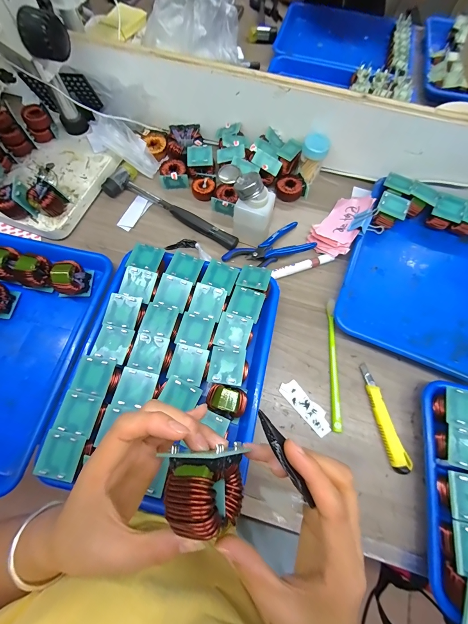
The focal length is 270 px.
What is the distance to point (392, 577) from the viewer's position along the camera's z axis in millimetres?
588

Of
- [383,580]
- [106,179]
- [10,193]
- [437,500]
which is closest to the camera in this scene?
[437,500]

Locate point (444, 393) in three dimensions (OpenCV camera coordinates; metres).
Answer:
(0.274, 0.106, 0.348)

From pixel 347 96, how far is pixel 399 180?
0.16 metres

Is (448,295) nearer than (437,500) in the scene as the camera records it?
No

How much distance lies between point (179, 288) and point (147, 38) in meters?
0.50

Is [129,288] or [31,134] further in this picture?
[31,134]

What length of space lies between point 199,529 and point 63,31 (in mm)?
592

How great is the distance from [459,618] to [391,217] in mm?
508

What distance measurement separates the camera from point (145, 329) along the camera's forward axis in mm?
361

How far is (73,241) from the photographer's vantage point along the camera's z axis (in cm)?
46.9

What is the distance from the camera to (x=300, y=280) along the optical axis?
454 millimetres

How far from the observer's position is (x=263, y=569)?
154mm

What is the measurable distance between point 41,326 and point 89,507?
0.34m

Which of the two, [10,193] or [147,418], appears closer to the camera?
[147,418]

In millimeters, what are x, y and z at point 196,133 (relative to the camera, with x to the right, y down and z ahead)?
(-72, -345, 518)

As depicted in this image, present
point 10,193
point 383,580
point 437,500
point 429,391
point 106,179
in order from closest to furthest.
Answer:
point 437,500, point 429,391, point 10,193, point 106,179, point 383,580

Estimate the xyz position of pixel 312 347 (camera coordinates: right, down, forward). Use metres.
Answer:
(0.118, 0.053, 0.402)

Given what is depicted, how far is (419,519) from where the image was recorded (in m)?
0.33

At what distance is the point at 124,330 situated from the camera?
0.36 metres

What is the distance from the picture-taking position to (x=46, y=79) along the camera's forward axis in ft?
1.34

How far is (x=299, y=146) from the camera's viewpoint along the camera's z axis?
49.0 cm

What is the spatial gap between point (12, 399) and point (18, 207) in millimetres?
295
